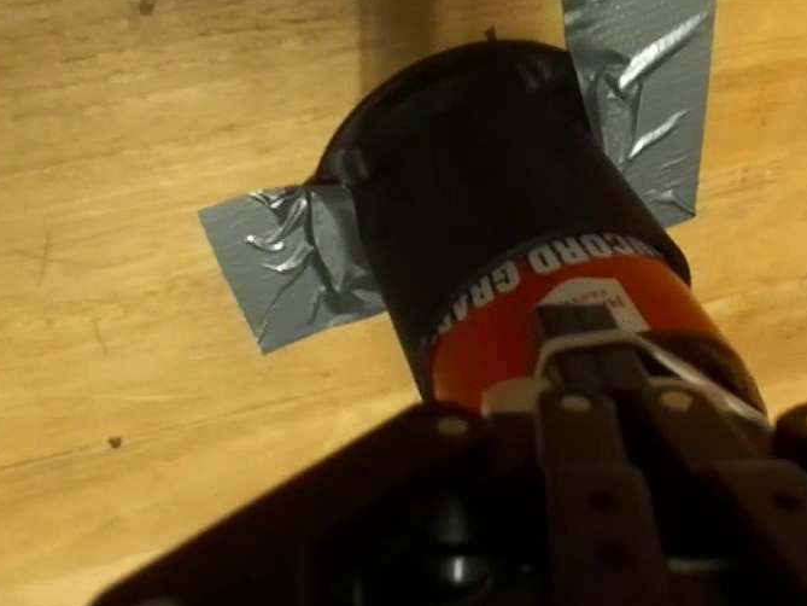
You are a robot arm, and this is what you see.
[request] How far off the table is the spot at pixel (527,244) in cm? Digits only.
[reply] 6.4
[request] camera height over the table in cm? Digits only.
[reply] 20.5
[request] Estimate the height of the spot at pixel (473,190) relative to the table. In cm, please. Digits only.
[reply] 4.0
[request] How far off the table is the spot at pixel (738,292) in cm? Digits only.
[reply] 0.0
